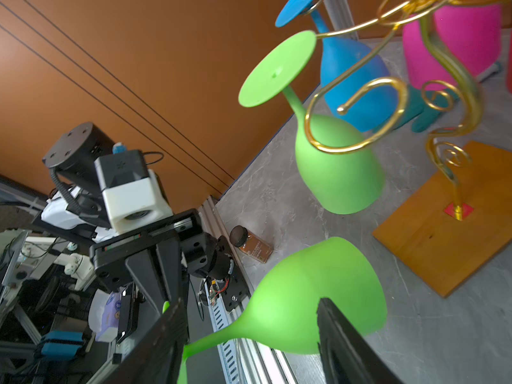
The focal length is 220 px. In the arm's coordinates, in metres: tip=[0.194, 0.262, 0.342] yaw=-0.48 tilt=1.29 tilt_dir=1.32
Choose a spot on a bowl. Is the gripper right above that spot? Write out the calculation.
Bowl: at (300, 309)
Going straight down, the gripper lands at: (400, 366)
Error right in the picture ≈ -0.016 m
Error up in the picture ≈ 0.019 m
Picture right, in the arm's axes = (cos(yaw), sin(yaw)) = (cos(-0.48), sin(-0.48)) = (0.887, -0.462)
Picture up, in the arm's axes = (-sin(yaw), cos(yaw)) = (0.462, 0.887)
Move = error right × picture right + error up × picture up = -0.016 × (0.887, -0.462) + 0.019 × (0.462, 0.887) = (-0.005, 0.024) m
Goal = tip + move = (0.194, 0.262) + (-0.005, 0.024) = (0.189, 0.286) m
Distance to move = √((-0.005)² + 0.024²) = 0.025 m
Lined up (within 0.02 m)? 0.025 ≥ 0.02, so no
